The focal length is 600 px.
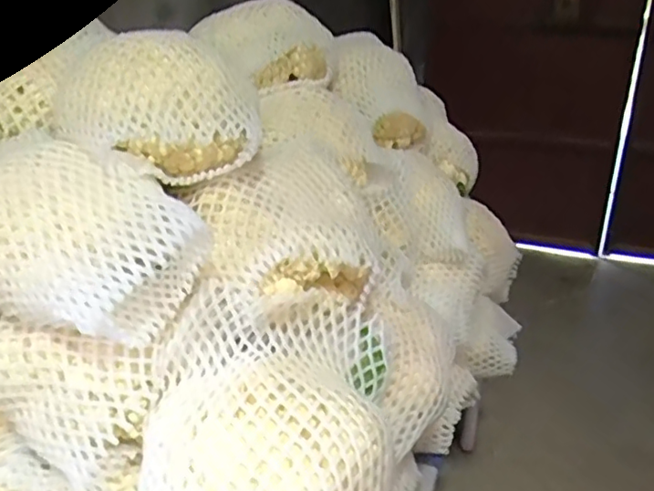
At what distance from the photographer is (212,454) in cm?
40.1

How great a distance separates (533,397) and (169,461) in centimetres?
135.7

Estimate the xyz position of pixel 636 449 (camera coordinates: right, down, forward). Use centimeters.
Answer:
(68.1, 44.9, 131.4)

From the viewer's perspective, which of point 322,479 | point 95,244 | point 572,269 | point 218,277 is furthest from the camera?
point 572,269

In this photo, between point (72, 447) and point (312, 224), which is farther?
point (312, 224)

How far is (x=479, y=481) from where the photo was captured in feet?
4.10

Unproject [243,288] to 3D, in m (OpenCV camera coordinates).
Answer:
(-0.067, 0.035, 0.480)

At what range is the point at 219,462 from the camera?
1.304 ft

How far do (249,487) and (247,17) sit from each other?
22.99 inches

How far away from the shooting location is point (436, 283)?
731 mm

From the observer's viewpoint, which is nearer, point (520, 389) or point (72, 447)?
point (72, 447)

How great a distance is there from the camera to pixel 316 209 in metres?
0.54

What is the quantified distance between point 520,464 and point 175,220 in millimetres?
1092

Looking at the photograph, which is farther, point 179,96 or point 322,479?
point 179,96

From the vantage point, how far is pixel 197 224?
438 millimetres

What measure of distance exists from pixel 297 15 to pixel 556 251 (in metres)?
1.88

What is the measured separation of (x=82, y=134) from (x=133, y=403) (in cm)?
22.9

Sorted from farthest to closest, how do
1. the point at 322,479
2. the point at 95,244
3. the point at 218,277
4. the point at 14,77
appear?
the point at 14,77 > the point at 218,277 > the point at 95,244 > the point at 322,479

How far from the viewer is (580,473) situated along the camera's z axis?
1252 mm

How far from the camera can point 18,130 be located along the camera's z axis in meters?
0.59

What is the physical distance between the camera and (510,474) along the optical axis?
1.25 m

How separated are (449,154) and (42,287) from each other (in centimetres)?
71.8

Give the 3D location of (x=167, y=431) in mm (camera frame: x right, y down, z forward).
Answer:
(-113, 131, 423)
